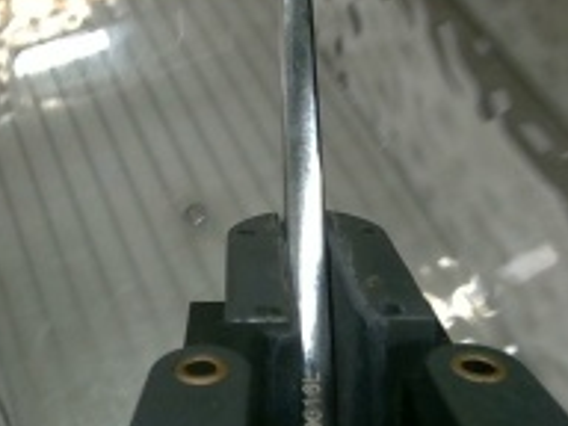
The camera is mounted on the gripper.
Looking at point <427, 214> and point <152, 424>, the one further back is point <427, 214>.
The z-distance from the camera to point <457, 232> is 221 millimetres.
The distance from the camera to point <66, 273> is 203 millimetres.
From the viewpoint of this photo, point <214, 403> is 65 millimetres away.
